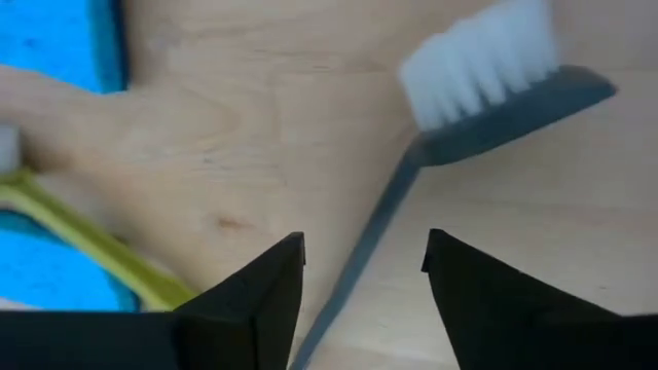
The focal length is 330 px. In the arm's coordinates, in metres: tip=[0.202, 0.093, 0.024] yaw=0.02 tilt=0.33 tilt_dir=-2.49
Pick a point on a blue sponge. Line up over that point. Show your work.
Blue sponge: at (60, 34)
Going straight down, the gripper lands at: (375, 199)
Offset right in the picture ≈ -0.115 m
Offset up in the picture ≈ 0.057 m
Picture right, in the arm's axes = (cos(yaw), sin(yaw)) = (cos(0.02), sin(0.02)) = (1.000, 0.020)
Picture up, in the arm's axes = (-sin(yaw), cos(yaw)) = (-0.020, 1.000)
Move = offset right × picture right + offset up × picture up = -0.115 × (1.000, 0.020) + 0.057 × (-0.020, 1.000) = (-0.116, 0.055) m
Goal = tip + move = (0.202, 0.093) + (-0.116, 0.055) = (0.086, 0.148) m
Length of the move = √((-0.116)² + 0.055²) = 0.128 m
Lined up before moving (within 0.02 m)? 0.128 ≥ 0.02, so no
